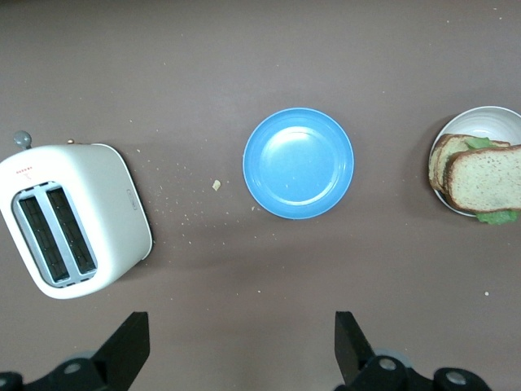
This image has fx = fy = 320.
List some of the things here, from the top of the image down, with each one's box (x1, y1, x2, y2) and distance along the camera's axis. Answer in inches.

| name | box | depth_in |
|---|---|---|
| white plate | [430, 106, 521, 217] | 22.2 |
| blue plate | [243, 108, 354, 219] | 22.7 |
| sandwich | [429, 134, 521, 224] | 20.6 |
| white toaster | [0, 143, 152, 299] | 17.3 |

